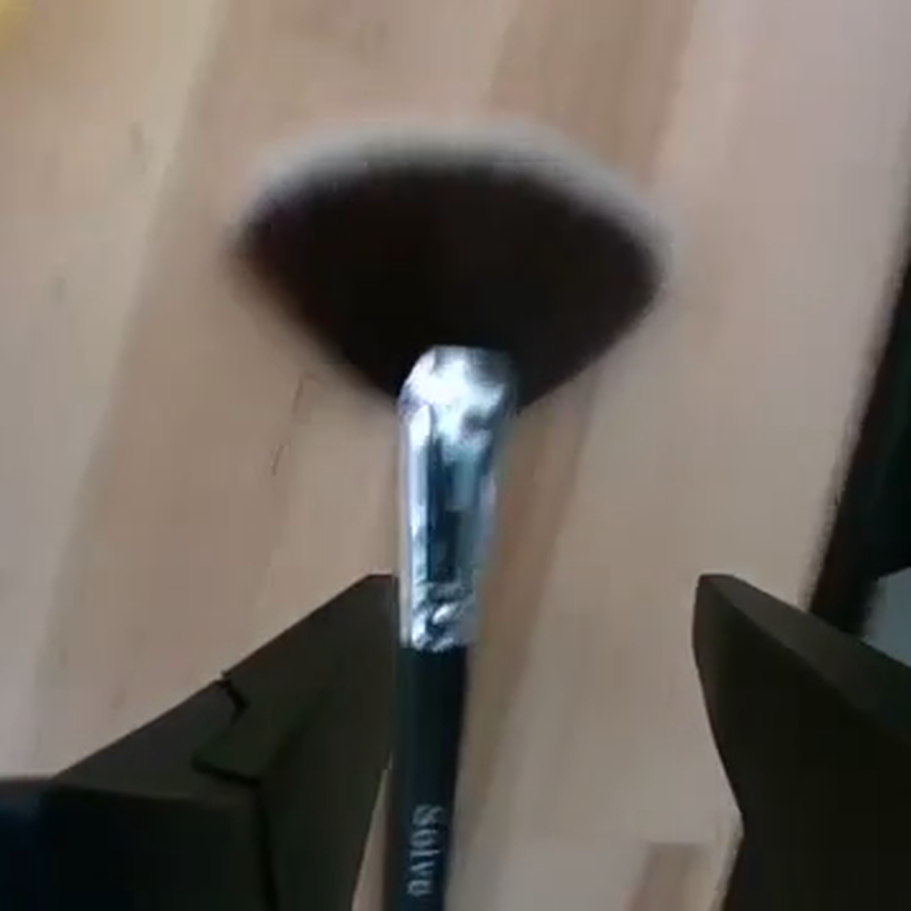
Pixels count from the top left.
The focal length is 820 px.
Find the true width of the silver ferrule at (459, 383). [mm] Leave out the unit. 15
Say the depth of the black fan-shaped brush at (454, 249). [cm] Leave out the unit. 13.3
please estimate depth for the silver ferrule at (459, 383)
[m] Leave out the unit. 0.130
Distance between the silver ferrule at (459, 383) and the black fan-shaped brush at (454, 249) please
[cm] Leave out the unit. 2.2
